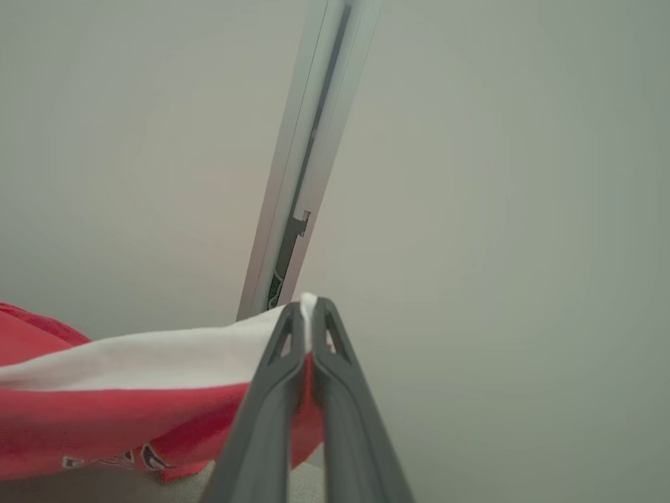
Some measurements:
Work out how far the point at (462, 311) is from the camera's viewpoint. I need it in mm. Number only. 441
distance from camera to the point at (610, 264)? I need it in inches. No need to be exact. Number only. 16
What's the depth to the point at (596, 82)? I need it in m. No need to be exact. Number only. 0.37
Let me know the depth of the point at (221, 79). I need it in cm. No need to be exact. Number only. 42
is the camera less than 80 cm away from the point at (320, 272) yes
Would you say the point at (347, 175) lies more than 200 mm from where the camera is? yes
